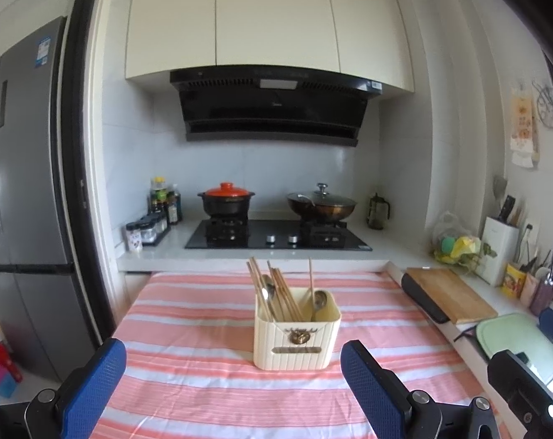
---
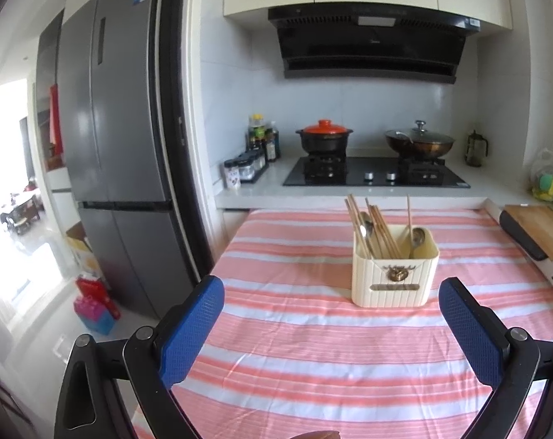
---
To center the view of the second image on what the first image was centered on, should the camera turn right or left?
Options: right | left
right

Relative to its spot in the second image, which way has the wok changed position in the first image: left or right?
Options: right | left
left

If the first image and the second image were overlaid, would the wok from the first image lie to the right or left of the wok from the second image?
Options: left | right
left

